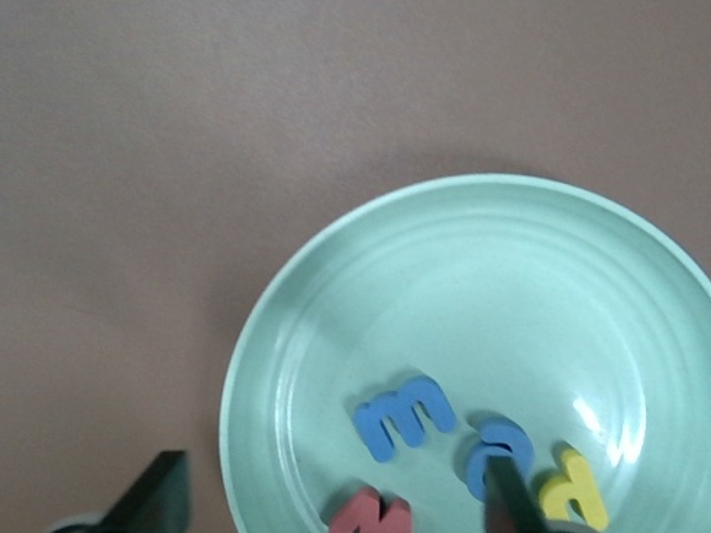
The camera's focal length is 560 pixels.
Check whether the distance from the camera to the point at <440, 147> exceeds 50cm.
No

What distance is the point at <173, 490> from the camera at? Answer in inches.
Looks like 5.5in.

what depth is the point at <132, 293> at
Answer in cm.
Close to 23.8cm.

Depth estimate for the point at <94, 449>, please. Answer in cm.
24.3cm, roughly.

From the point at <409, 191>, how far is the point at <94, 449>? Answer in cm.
Roughly 17.4cm in a straight line.

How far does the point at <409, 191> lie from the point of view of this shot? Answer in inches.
That's 7.8in.

